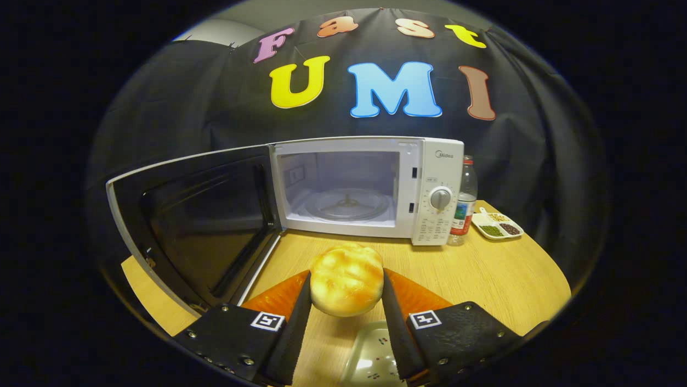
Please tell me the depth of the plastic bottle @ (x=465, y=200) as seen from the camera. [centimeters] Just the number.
29.3
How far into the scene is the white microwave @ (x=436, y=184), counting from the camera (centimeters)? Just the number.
27.5
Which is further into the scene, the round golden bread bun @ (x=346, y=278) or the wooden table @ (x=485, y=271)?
wooden table
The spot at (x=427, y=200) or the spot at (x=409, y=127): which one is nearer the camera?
spot at (x=427, y=200)
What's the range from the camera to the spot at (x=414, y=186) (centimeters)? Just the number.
31.9
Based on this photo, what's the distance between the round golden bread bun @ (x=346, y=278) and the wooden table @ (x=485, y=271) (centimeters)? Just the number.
31.0
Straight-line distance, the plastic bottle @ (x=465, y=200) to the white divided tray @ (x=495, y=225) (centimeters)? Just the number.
20.2
